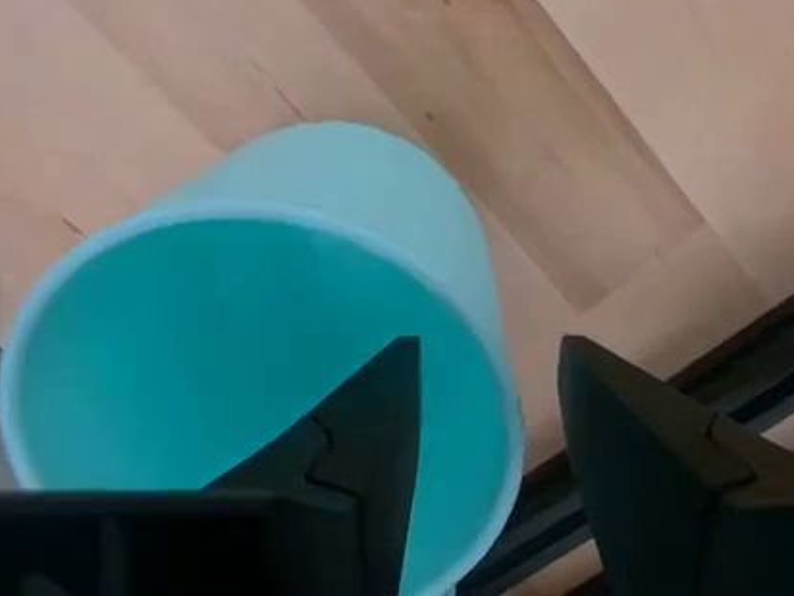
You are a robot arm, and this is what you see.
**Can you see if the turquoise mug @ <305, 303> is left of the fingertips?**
yep

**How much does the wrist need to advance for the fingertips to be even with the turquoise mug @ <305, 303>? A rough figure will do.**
approximately 5 centimeters

